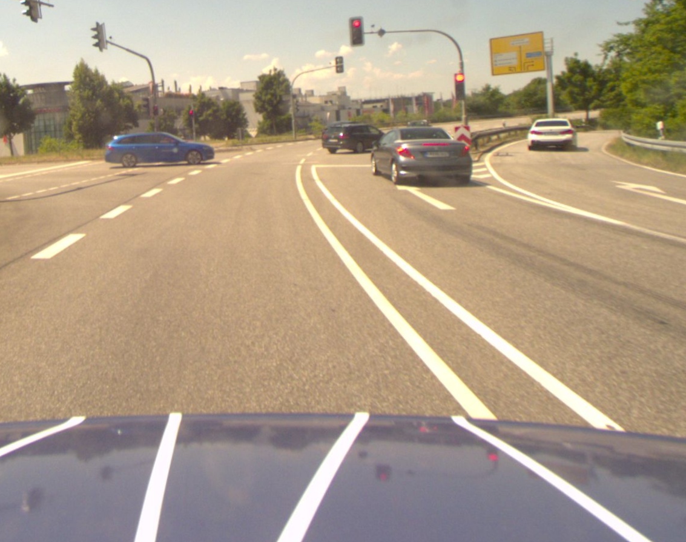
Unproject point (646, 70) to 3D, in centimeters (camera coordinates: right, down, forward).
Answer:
(1194, -845, 2605)

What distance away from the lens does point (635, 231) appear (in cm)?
937

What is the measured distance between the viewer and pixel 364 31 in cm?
2583

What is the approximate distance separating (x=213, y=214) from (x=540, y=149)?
2270 cm

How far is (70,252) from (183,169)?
14406 millimetres

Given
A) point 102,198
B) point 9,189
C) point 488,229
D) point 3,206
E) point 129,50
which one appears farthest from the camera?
point 129,50

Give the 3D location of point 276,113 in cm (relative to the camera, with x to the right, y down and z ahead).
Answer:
(-851, -1992, 7042)

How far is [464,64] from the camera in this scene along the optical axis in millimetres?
25699

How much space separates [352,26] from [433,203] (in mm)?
17155

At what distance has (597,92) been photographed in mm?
61649

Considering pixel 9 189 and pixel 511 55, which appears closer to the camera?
pixel 9 189

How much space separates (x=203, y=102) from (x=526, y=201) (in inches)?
2177

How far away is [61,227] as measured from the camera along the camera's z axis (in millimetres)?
8630

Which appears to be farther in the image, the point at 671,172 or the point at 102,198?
the point at 671,172

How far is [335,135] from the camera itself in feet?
87.5

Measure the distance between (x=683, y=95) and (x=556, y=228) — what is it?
18.9 m

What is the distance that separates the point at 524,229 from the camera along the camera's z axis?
9292 mm

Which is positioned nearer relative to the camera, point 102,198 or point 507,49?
point 102,198

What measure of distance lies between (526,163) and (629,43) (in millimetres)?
11852

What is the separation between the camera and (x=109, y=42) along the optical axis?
2225 centimetres

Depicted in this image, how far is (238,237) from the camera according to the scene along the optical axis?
813 centimetres

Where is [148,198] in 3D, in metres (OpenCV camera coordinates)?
(-4.52, -1.53, 12.27)

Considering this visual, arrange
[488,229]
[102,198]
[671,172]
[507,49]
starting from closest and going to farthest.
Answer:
1. [488,229]
2. [102,198]
3. [671,172]
4. [507,49]
